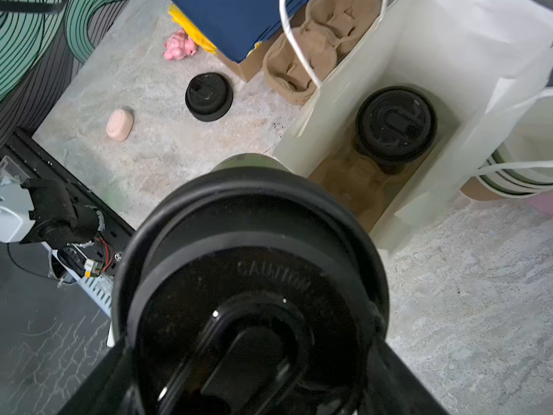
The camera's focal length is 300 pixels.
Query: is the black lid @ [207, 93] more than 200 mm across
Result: no
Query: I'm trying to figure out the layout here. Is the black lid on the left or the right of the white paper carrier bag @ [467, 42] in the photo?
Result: left
